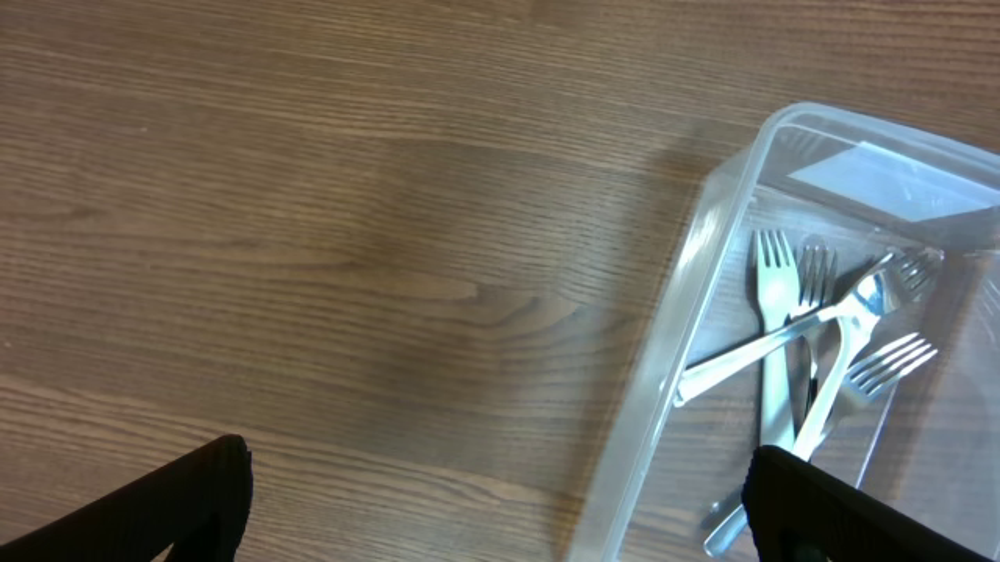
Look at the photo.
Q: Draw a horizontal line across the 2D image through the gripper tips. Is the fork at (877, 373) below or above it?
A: In the 2D image, the fork at (877, 373) is above the gripper tips.
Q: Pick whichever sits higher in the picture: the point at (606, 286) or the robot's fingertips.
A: The point at (606, 286) is higher in the picture.
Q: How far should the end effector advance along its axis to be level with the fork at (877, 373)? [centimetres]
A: Around 20 cm to go.
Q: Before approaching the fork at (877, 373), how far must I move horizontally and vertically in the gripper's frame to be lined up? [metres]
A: It's 0.24 m right and 0.13 m down.
